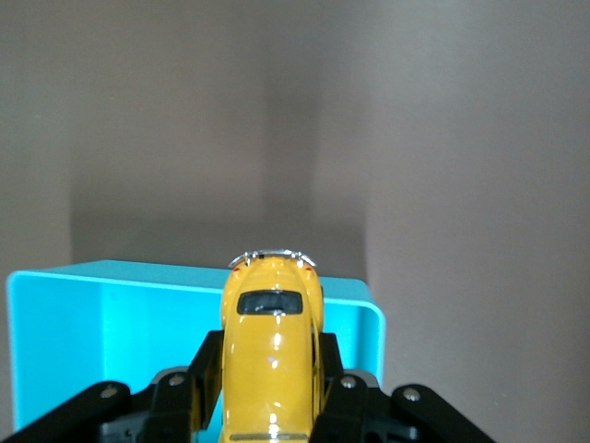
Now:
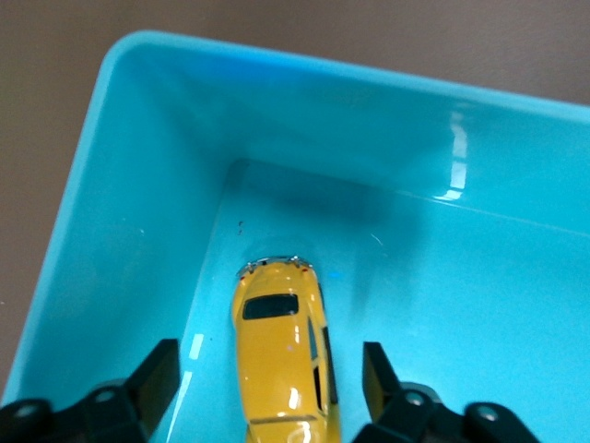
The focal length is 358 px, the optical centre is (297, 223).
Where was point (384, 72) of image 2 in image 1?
[96, 278]
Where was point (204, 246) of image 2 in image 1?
[98, 309]
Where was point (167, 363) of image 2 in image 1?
on the gripper
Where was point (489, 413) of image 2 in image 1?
on the gripper
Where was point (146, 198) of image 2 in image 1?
[48, 314]
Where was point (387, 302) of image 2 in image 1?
[185, 320]
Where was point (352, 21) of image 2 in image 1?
[138, 178]
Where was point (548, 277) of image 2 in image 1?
hidden
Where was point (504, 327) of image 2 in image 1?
hidden
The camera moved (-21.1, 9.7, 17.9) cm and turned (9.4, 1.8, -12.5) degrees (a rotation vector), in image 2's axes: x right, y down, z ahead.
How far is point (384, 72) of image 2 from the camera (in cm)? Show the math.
Same point in image 1: (96, 278)
Lens distortion: small
Corrected for the turn = (96, 278) rotated by (-9.4, -1.8, 12.5) degrees = (61, 292)
Disparity in x = 61 - 384 = -323 px
Pixels from centre = 61 - 297 = -236 px
Depth = (focal length * move right - pixels from centre * move ahead) / disparity = (358 * (-21.1) - (-236) * 17.9) / (-323) = (-7553.8 - (-4224.4)) / (-323) = -3329.4 / (-323) = 10.3 cm
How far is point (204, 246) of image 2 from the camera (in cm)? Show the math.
Same point in image 1: (98, 309)
Lens distortion: small
Corrected for the turn = (98, 309) rotated by (-9.4, -1.8, 12.5) degrees = (52, 325)
Disparity in x = 52 - 204 = -152 px
Pixels from centre = 52 - 297 = -245 px
Depth = (focal length * move right - pixels from centre * move ahead) / disparity = (358 * (-21.1) - (-245) * 17.9) / (-152) = (-7553.8 - (-4385.5)) / (-152) = -3168.3 / (-152) = 20.8 cm
